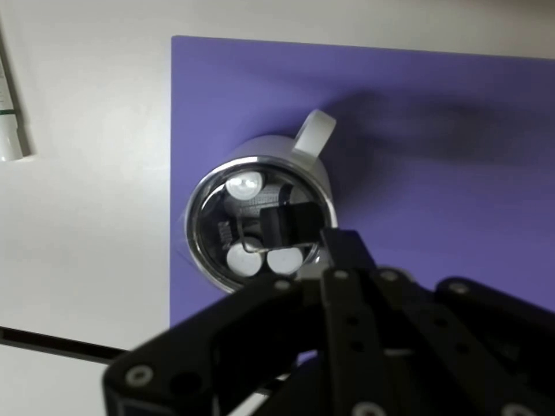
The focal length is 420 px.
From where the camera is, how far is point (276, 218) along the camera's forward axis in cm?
23.4

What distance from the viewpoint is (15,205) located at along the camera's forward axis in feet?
1.15

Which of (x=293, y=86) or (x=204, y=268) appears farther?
(x=293, y=86)

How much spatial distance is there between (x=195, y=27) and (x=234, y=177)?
132 mm

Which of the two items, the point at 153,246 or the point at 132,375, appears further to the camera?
the point at 153,246

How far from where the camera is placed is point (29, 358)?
0.40m

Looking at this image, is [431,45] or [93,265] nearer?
[431,45]

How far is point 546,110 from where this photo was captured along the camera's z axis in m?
0.30

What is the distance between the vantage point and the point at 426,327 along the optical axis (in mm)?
97

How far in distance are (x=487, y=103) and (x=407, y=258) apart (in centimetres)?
12.7

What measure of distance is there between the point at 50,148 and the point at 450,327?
0.33 metres

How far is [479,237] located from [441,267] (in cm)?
3.6

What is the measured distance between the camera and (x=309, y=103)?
1.010ft

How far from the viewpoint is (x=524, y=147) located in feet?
1.01

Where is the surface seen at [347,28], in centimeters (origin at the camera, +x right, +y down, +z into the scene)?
(4.8, -12.3, 29.3)

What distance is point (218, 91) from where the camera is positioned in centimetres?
31.0

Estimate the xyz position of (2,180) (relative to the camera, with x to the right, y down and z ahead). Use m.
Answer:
(-0.228, -0.023, 0.346)

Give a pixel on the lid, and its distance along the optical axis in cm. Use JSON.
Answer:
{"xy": [291, 225], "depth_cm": 23.6}
